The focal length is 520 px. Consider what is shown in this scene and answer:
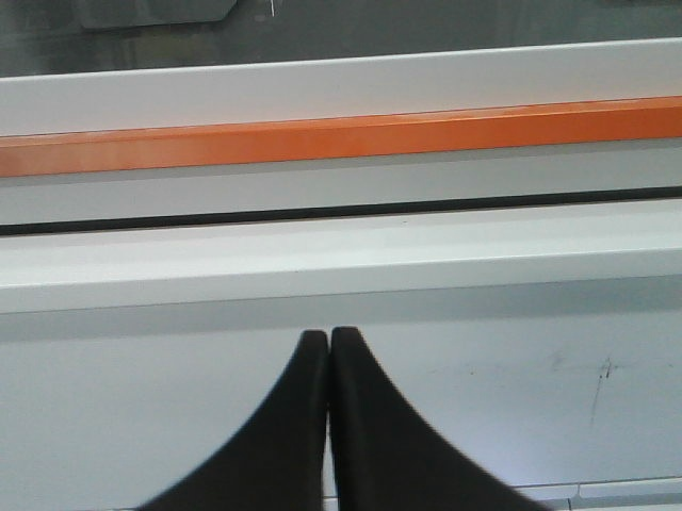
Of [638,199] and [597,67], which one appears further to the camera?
[638,199]

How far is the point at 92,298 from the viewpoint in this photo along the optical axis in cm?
33.4

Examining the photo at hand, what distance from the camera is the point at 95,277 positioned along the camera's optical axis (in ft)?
1.09

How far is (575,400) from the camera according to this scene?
38.1cm

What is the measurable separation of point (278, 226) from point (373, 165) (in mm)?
78

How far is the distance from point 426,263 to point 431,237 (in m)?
0.03

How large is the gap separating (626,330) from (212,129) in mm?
307

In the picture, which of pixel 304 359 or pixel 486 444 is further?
pixel 486 444

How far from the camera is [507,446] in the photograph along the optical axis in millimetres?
395

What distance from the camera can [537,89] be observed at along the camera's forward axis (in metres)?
0.34

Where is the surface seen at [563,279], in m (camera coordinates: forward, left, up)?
(0.332, -0.148, -0.028)

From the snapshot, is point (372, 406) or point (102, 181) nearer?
point (372, 406)

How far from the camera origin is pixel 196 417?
381mm

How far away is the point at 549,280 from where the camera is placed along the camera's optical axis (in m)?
0.33

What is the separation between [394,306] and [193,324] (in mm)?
134

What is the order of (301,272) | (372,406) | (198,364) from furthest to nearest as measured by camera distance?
(198,364)
(301,272)
(372,406)

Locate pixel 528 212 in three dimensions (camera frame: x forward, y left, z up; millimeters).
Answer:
(366, -139, 16)

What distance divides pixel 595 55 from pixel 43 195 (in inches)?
14.77

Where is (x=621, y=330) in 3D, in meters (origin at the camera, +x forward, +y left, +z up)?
(0.359, -0.199, -0.064)

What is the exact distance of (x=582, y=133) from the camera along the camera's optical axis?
1.103 ft

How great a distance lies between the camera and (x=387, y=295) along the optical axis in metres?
0.34

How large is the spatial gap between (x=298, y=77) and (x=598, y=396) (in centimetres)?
30.6

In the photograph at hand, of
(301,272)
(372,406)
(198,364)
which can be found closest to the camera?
(372,406)
